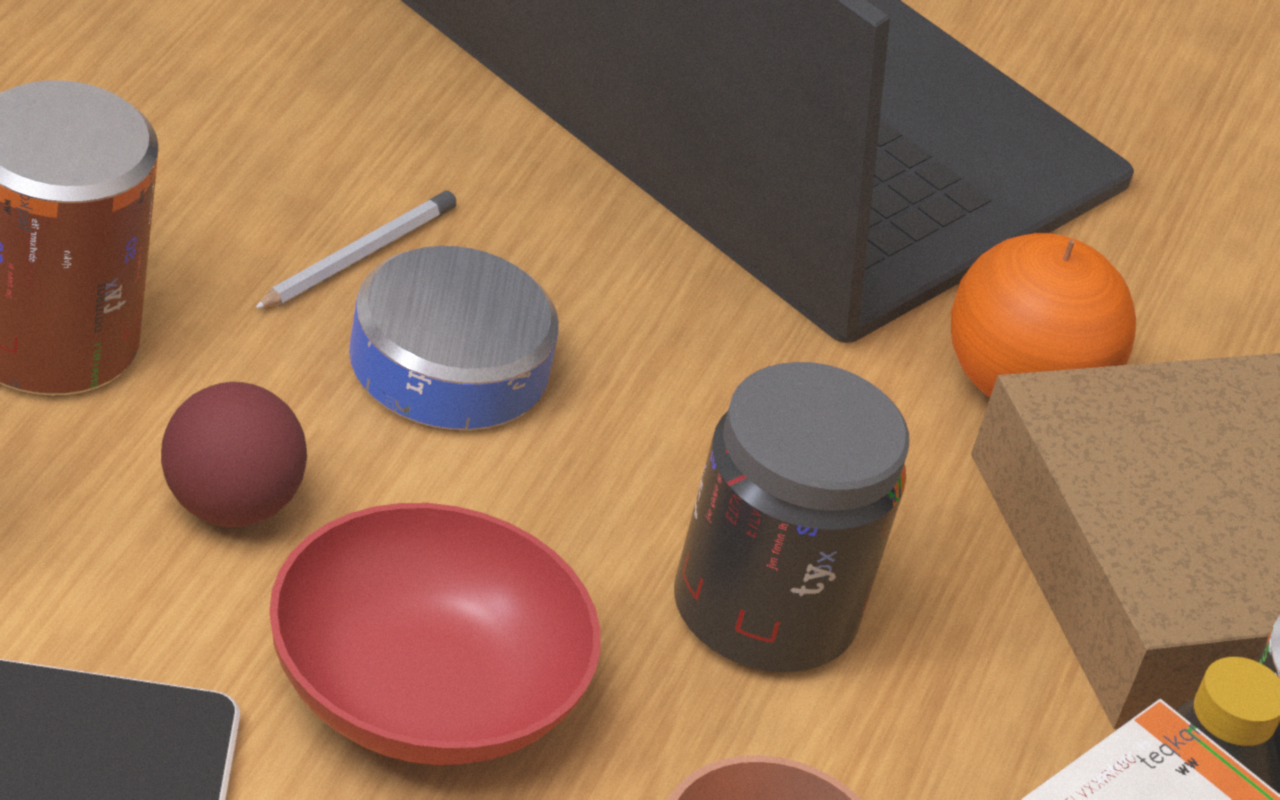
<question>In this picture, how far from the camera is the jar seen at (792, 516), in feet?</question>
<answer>3.9</answer>
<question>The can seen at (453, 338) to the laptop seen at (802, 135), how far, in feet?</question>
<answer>0.6</answer>
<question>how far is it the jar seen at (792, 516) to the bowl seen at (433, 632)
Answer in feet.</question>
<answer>0.5</answer>
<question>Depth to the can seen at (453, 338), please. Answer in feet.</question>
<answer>4.3</answer>
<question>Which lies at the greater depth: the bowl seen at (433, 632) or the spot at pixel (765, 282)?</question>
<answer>spot at pixel (765, 282)</answer>
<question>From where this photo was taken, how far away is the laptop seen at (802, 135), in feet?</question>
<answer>4.3</answer>
